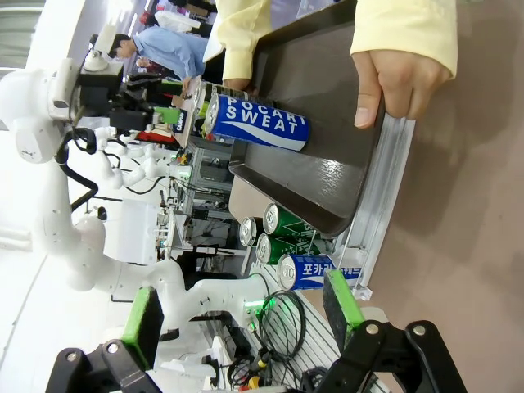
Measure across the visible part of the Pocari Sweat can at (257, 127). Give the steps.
Physical size ≈ 5.3 cm
Edges: (254, 142), (262, 104)
Size in the image = √((262 − 254)² + (142 − 104)²) = 39 px
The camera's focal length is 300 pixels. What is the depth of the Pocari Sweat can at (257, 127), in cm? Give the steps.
Distance from the camera = focal length × physical size / size in the image = 300 × 5.3 / 39 = 40.8 cm
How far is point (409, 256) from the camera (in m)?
0.390
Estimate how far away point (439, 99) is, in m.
0.362
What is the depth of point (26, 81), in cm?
32.0
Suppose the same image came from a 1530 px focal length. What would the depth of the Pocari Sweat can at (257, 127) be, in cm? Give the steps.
Distance from the camera = focal length × physical size / size in the image = 1530 × 5.3 / 39 = 207.9 cm
